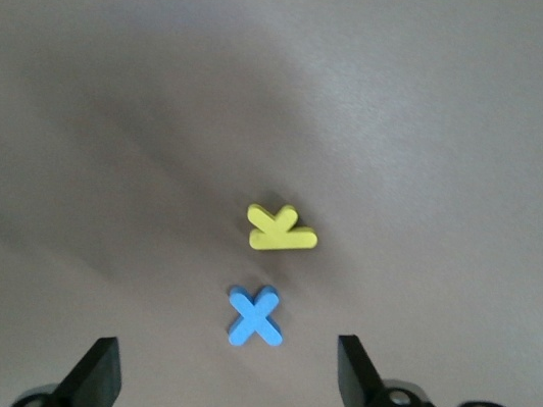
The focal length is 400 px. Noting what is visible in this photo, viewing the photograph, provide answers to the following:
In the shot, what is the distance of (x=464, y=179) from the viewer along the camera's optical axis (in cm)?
19.5

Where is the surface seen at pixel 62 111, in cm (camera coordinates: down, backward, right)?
(-4.4, -18.3, -10.0)

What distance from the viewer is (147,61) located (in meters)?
0.178

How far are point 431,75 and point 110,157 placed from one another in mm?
156

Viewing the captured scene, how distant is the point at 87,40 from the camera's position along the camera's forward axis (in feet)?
0.575

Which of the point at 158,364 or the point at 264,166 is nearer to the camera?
the point at 264,166

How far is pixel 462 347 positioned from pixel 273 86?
0.174 meters

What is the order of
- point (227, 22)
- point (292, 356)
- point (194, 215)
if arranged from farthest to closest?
point (292, 356), point (194, 215), point (227, 22)

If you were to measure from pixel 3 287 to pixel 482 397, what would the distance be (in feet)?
0.902

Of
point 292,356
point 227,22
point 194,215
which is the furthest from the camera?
point 292,356

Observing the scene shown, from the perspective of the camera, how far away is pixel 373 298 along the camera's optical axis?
8.34 inches

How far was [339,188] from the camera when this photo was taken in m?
0.196

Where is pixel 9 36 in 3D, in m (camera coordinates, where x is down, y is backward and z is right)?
(-0.077, -0.174, -0.120)

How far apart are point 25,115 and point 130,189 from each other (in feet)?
0.198

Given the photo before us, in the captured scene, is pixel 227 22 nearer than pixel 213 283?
Yes

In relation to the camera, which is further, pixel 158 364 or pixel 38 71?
pixel 158 364

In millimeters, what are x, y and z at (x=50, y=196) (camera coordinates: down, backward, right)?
(-4, -194, -112)

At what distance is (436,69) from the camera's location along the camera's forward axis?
181 mm

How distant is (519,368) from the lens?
22.4 cm

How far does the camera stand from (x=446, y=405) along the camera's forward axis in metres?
0.231

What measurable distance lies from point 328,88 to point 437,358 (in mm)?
159

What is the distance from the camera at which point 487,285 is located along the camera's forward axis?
0.690 ft

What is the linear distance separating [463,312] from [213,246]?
138mm
